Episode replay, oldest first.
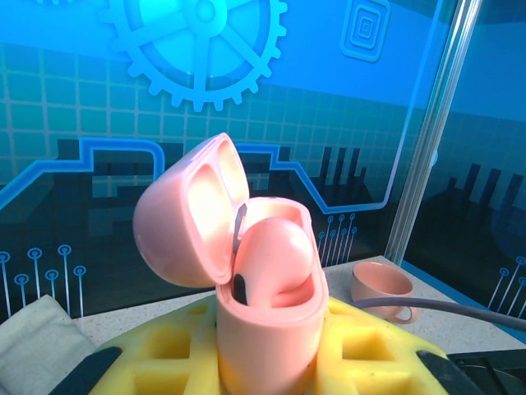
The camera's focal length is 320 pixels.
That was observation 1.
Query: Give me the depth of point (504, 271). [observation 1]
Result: 69.4 cm
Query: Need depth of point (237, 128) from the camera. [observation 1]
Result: 56.0 cm
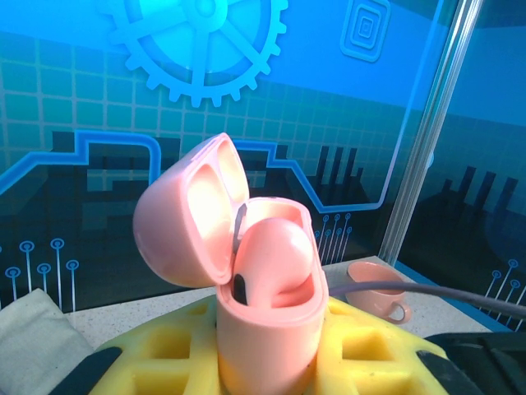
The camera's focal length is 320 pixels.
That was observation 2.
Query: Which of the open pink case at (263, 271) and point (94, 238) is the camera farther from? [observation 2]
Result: point (94, 238)
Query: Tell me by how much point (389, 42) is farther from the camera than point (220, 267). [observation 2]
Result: 60.2 cm
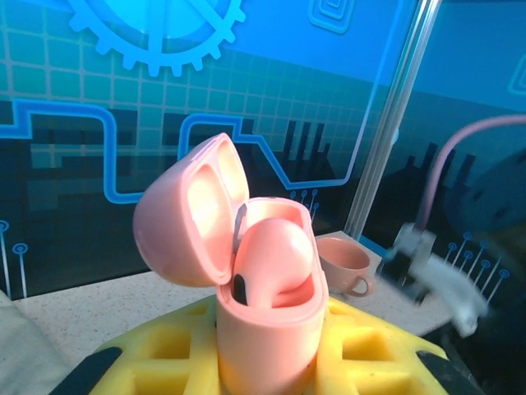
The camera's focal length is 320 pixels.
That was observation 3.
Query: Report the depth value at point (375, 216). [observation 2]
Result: 85.3 cm
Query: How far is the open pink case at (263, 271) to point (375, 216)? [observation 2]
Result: 84.4 cm
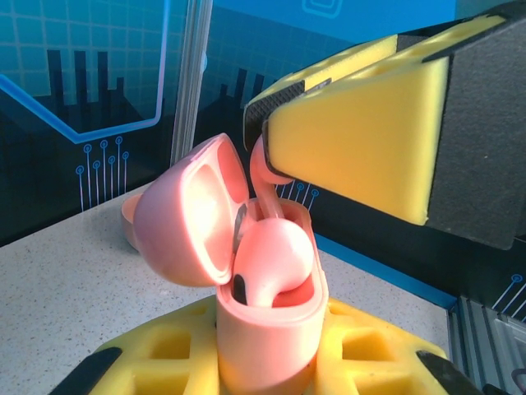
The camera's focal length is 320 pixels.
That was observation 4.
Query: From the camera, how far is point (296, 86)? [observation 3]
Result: 63.3 cm
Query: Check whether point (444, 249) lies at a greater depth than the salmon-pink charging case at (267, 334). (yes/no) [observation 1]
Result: yes
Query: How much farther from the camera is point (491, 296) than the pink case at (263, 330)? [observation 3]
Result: 63.3 cm
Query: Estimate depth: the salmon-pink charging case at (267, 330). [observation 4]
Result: 5.3 cm
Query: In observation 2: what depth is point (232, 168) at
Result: 9.4 cm
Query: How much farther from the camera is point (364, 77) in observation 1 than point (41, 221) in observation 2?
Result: 21.5 cm
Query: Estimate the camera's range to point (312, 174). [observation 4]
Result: 7.7 cm
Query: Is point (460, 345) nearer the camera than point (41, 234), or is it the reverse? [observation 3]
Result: point (460, 345)
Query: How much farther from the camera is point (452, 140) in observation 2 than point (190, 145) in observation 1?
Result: 24.6 cm
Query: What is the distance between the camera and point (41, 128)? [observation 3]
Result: 41.1 cm
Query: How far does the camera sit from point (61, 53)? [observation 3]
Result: 39.3 cm
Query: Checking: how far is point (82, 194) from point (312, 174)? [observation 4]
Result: 65.6 cm
